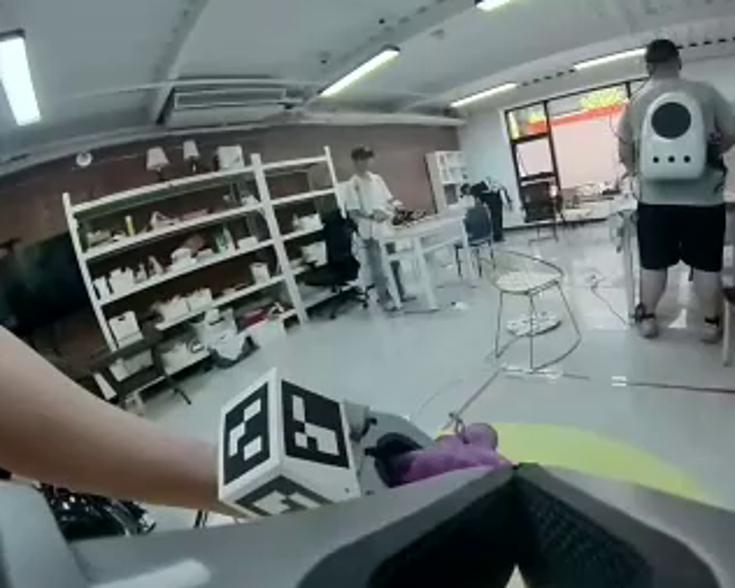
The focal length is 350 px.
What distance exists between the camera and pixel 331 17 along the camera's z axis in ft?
9.149

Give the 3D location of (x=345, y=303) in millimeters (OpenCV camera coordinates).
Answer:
(-269, 112, 4505)

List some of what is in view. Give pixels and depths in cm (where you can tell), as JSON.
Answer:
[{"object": "cloth", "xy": [450, 449]}, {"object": "backpack", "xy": [673, 145], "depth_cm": 105.6}]

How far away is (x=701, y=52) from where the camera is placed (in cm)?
275.6

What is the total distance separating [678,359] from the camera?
1281 millimetres

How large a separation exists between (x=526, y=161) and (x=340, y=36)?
9.204 feet

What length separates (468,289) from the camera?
137.42 inches

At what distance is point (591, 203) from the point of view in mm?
3898

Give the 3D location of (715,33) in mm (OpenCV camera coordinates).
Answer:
(4015, -3577, 2370)

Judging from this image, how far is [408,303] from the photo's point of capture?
12.179ft

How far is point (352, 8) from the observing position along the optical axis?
268.1 cm

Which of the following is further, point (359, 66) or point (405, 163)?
point (405, 163)

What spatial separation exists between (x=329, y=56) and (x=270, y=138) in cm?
129.7

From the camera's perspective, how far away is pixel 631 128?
4.296 ft

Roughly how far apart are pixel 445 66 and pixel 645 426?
4526mm

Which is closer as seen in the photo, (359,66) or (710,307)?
(710,307)

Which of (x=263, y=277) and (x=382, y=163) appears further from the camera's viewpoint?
(x=382, y=163)

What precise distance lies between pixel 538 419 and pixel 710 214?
4.377 feet
